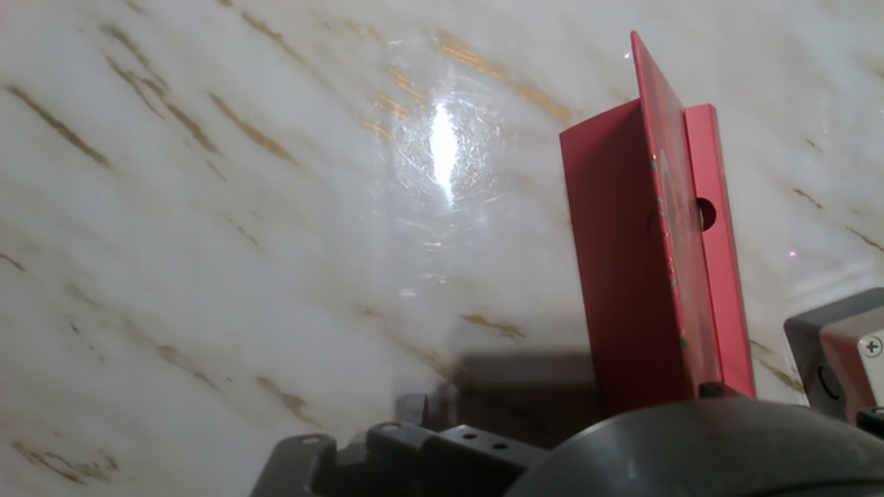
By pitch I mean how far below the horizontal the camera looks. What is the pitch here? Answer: 89°
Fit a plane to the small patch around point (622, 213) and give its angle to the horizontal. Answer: 66°
